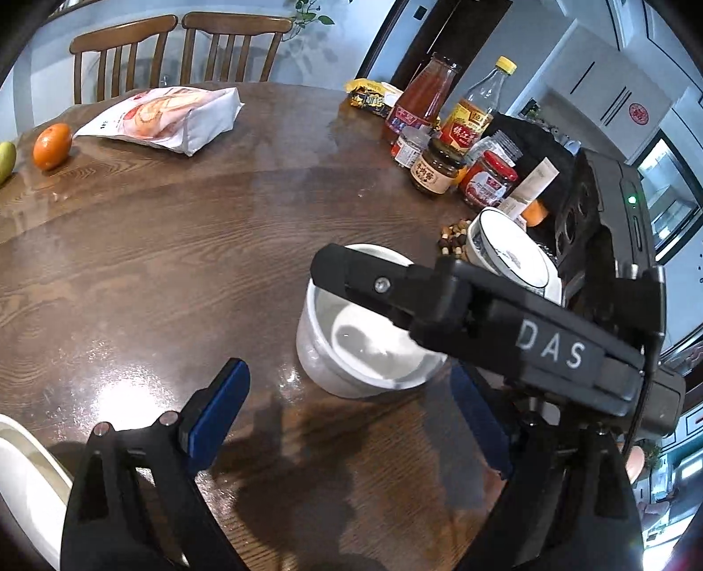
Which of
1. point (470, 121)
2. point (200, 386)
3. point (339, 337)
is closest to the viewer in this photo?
point (200, 386)

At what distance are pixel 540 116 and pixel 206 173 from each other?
2.879 metres

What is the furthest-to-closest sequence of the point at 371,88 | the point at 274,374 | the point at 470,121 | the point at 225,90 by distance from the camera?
the point at 371,88
the point at 470,121
the point at 225,90
the point at 274,374

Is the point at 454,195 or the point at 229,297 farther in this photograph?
the point at 454,195

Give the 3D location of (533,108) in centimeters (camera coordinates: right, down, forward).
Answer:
(170.4, -166.6, 170.9)

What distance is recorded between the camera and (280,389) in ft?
0.514

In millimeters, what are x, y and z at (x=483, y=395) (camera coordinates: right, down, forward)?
(48, 40, 85)

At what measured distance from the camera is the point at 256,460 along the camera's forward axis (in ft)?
0.414

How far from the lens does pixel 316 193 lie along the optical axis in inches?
10.72

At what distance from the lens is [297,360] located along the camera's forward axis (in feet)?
0.561

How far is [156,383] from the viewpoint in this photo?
12.5cm

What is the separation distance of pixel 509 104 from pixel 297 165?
2.549m

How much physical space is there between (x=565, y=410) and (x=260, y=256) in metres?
0.213

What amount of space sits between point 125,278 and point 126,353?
0.189 ft

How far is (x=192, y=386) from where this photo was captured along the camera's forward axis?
5.32 inches

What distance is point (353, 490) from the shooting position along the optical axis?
13.4 centimetres

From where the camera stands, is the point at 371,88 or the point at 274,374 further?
the point at 371,88

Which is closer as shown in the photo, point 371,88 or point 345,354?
point 345,354

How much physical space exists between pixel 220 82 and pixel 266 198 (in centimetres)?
37.7

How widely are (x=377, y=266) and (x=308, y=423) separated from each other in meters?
0.116

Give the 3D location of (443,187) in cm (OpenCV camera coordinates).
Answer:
(12.4, -13.4, 33.8)

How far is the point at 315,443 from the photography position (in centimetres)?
14.5

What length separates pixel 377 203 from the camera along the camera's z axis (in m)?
0.303
